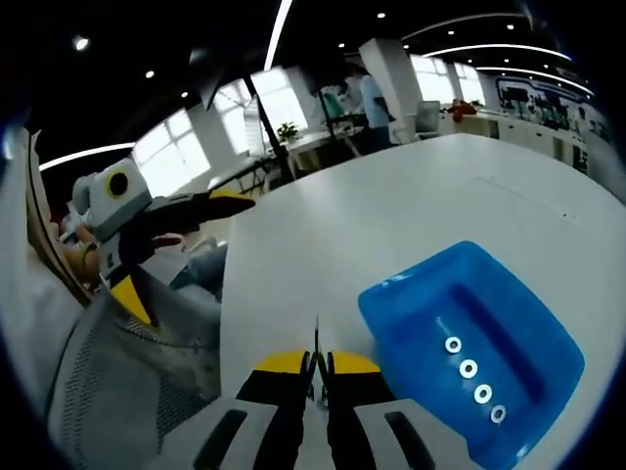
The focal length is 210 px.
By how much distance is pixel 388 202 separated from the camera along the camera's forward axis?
36.4 cm

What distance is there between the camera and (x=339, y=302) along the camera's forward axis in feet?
0.72

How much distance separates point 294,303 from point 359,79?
224.9cm

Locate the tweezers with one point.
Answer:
(317, 337)

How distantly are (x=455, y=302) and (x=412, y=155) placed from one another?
0.58 metres

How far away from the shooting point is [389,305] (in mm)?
157

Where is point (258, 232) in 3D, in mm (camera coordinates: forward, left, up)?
(439, 125, 39)

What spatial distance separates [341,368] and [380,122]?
2179 mm

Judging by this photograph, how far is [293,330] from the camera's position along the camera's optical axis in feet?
0.68

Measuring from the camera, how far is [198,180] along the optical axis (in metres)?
3.48

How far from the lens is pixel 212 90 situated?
57.1 centimetres

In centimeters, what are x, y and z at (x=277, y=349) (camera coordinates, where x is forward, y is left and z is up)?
(19.4, 4.0, -10.2)

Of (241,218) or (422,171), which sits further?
(241,218)

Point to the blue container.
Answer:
[510,294]

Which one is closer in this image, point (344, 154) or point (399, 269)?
point (399, 269)

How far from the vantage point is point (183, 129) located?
2900 millimetres

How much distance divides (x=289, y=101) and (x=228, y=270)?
13.340 feet

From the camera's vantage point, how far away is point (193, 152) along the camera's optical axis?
3192mm

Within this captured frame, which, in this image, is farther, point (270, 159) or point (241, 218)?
point (270, 159)
